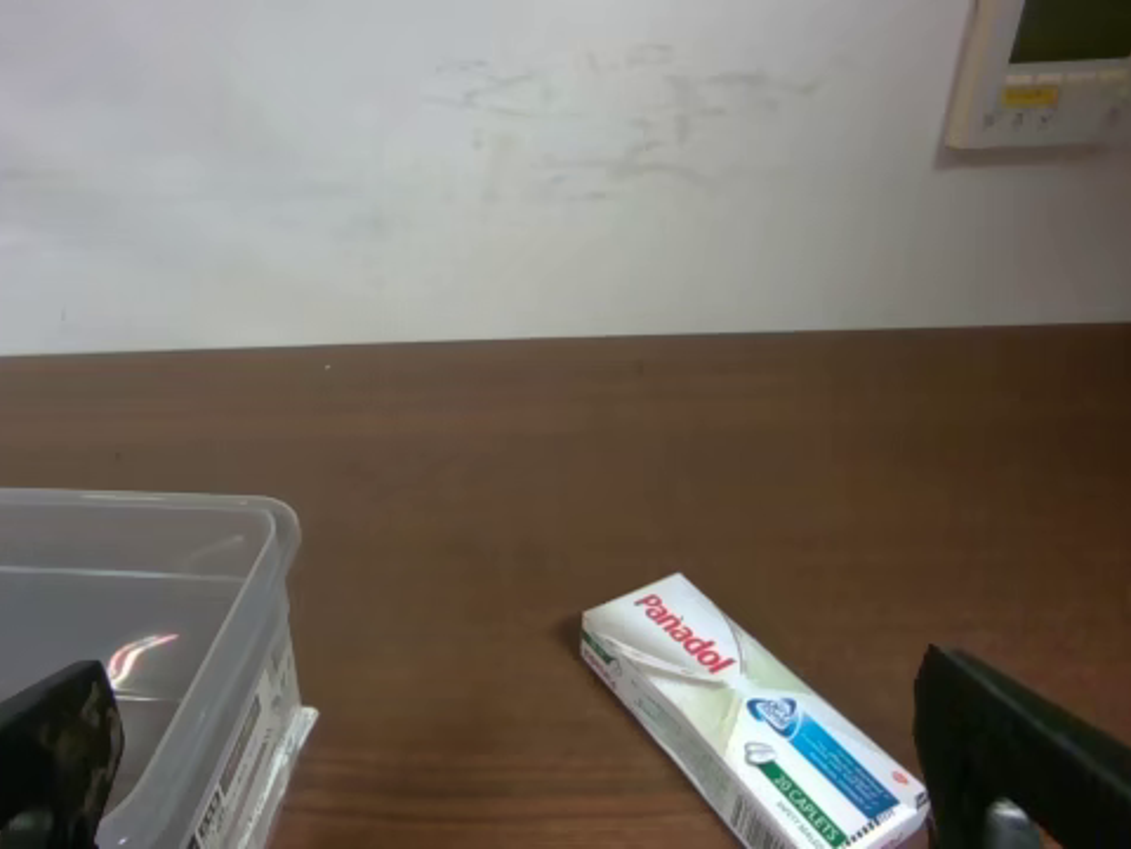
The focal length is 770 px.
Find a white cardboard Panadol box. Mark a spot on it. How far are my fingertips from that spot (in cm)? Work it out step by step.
Where the fingertips would meet: at (484, 702), depth ~ 9.5 cm
White cardboard Panadol box: at (799, 781), depth ~ 23.7 cm
Forward = object depth - fingertip depth = 23.7 - 9.5 = 14.2 cm
Right of the fingertips ~ 9.8 cm
Down from the fingertips ~ 7.7 cm
Straight-line distance = sqrt(forward**2 + right**2 + down**2) = sqrt(14.2**2 + 9.8**2 + 7.7**2) = 18.9 cm
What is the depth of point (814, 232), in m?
0.582
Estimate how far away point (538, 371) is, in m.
0.575
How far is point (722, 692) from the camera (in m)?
0.268
